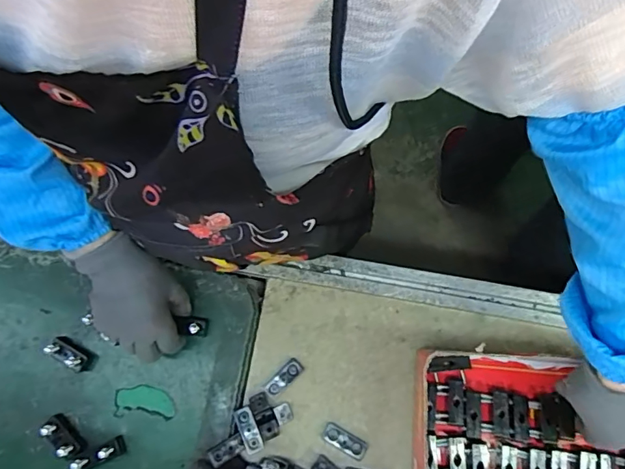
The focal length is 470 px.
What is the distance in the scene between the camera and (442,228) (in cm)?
143.1

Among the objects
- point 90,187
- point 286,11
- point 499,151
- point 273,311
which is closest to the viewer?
point 286,11

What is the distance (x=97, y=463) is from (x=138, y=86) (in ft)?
1.51

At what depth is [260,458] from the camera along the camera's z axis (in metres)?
0.53

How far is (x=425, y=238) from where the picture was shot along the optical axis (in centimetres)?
144.5

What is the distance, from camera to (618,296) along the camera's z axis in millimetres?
349

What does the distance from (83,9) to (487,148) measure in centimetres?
136.3

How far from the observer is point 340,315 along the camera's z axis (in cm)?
57.2

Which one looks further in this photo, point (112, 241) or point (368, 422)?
point (368, 422)

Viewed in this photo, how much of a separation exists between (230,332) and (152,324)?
101 mm

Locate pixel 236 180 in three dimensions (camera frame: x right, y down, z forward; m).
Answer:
(-0.046, -0.033, 0.284)

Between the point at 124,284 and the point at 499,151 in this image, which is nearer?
the point at 124,284

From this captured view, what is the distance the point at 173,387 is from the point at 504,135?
1184 millimetres

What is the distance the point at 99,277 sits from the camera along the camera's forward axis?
18.78 inches

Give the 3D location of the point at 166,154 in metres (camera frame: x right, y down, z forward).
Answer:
(-0.083, -0.046, 0.270)

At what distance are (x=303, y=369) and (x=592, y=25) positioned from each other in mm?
445

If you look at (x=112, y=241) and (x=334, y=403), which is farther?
(x=334, y=403)

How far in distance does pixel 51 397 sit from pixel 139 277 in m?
0.20

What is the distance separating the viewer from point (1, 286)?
58.8 centimetres

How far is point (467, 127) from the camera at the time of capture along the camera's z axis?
1.42m

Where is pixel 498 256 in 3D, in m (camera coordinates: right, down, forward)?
(0.532, 0.064, 1.347)

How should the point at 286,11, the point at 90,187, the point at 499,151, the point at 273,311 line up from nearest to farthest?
the point at 286,11, the point at 90,187, the point at 273,311, the point at 499,151

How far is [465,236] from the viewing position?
4.593ft
